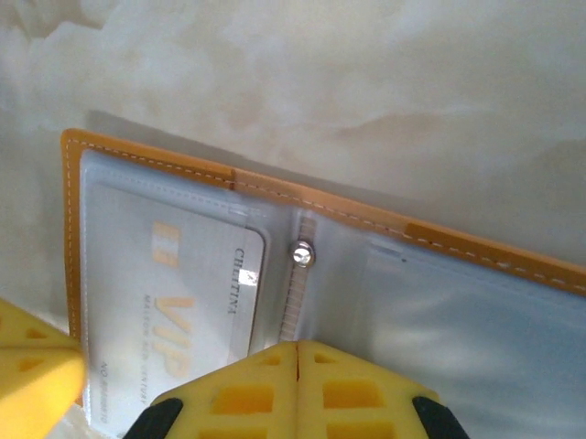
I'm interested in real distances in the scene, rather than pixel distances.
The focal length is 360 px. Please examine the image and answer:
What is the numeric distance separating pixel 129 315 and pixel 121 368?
2.3 cm

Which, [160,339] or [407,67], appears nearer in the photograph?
[407,67]

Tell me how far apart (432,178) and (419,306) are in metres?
0.028

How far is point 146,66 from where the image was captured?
10.0 cm

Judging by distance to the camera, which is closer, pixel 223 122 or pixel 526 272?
pixel 526 272

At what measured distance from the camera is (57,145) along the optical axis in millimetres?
123

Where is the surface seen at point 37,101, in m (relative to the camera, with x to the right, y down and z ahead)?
(-0.089, -0.042, 0.123)

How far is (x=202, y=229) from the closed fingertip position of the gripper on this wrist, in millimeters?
42

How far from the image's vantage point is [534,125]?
2.57 inches

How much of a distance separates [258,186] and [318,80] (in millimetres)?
29

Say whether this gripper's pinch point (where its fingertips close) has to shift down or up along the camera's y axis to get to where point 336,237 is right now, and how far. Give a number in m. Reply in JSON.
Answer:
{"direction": "up", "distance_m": 0.032}

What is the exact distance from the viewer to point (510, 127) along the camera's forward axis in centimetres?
6.7

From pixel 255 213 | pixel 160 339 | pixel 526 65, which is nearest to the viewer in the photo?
pixel 526 65

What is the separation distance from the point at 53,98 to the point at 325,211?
0.102 m

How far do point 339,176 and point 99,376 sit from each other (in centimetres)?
11.5

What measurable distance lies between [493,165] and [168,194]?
8.0 centimetres

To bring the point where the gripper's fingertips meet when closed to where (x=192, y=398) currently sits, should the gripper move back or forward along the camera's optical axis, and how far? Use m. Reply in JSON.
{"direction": "back", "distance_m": 0.029}

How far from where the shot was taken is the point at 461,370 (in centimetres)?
7.9

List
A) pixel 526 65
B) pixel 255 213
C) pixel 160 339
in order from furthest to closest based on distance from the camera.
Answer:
pixel 160 339 → pixel 255 213 → pixel 526 65

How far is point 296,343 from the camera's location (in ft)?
0.288

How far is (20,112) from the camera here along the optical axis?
0.421ft

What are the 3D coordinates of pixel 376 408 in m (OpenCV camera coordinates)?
(0.014, 0.032, 0.061)

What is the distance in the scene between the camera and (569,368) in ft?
0.229

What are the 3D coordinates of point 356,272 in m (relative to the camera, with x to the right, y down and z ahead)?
(0.015, 0.011, 0.085)

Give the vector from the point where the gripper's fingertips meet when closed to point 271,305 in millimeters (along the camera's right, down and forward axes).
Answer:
(-6, -14, 3)

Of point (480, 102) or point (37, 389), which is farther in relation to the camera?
point (37, 389)

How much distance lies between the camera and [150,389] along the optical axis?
0.390ft
